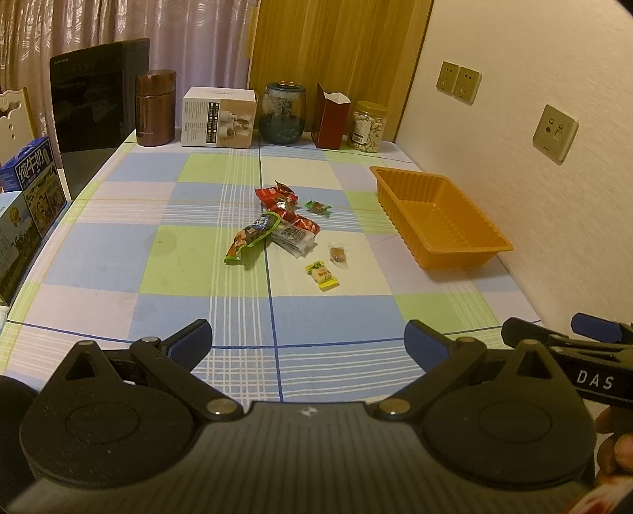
The estimated depth of the spot at (x=539, y=211) from the camera is 42.2 cm.
Seen from the camera, the spot at (x=251, y=275) lies at a depth of 40.1 cm.
The spot at (x=539, y=211) and the spot at (x=158, y=269) sit about 65.0 cm from each other.
